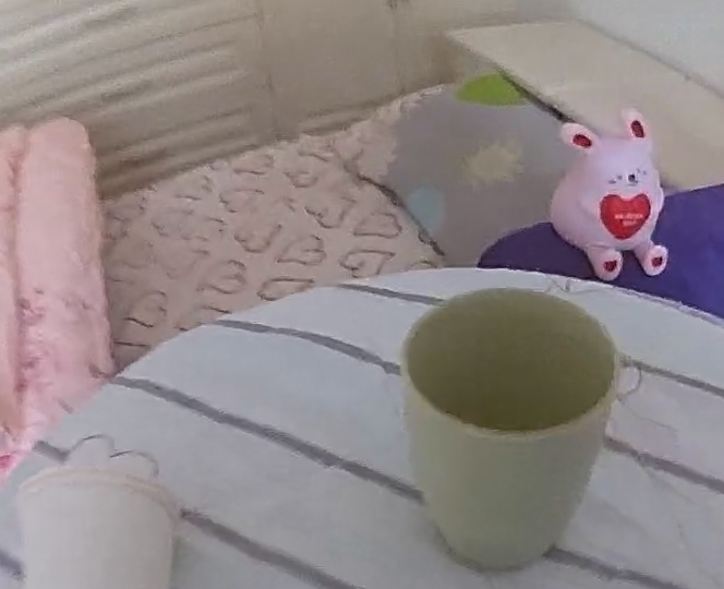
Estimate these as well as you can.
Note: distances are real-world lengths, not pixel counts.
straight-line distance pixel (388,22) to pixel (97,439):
175 cm
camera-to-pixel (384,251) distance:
115 cm
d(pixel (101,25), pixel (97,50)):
7 cm
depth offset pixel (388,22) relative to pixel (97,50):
25 cm
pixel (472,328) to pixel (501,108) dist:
104 cm
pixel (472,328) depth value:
25 cm
